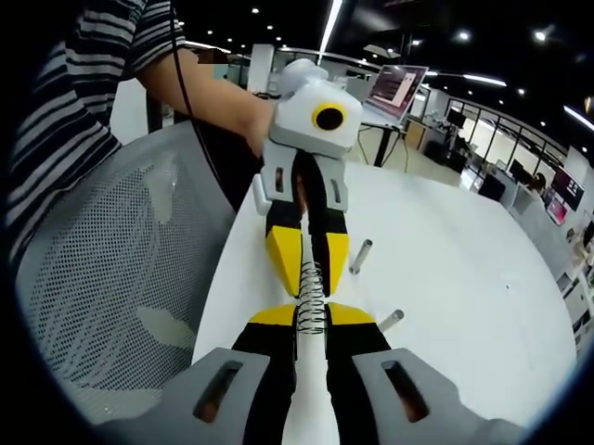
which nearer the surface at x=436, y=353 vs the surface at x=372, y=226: the surface at x=436, y=353
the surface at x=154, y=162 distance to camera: 19.0 centimeters
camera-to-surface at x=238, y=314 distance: 19.4 centimeters
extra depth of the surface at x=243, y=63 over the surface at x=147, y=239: 405.2 centimeters
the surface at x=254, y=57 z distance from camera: 412.2 centimeters
